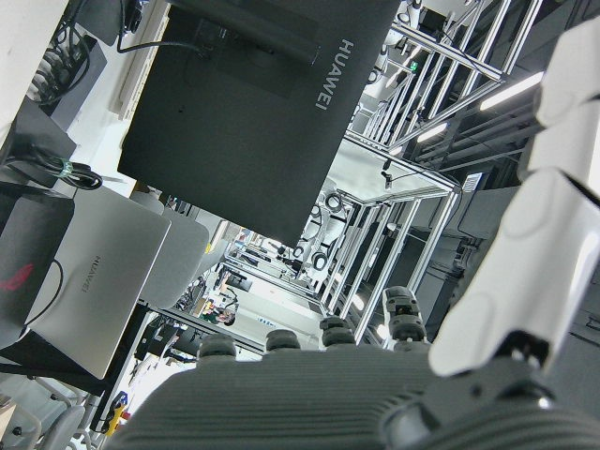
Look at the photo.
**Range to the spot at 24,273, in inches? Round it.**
Its depth is about 26in.

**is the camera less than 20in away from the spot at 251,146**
no

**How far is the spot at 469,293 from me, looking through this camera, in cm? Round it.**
That's 9cm.

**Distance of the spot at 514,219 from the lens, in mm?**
Close to 94mm.

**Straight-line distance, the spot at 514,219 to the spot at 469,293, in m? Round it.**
Straight line: 0.02m.

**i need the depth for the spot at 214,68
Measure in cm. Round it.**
66cm, roughly.

